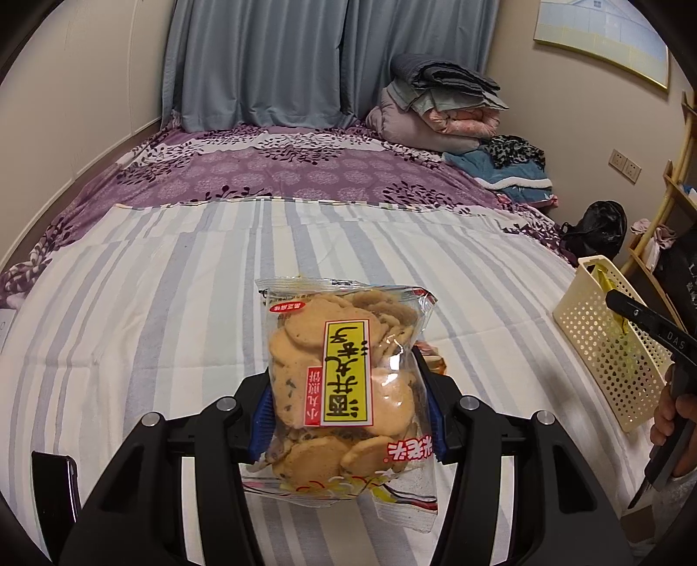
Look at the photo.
Question: Say the depth of the spot at pixel [260, 267].
A. 34cm B. 65cm
Answer: A

Question: Give an estimate of the distance between the striped sheet at [174, 305] and the spot at pixel [257, 173].
A. 116cm B. 30cm C. 59cm
Answer: C

Question: Give me the range from the camera to the striped sheet at [174, 305].
A. 200cm B. 102cm C. 26cm D. 52cm
Answer: C

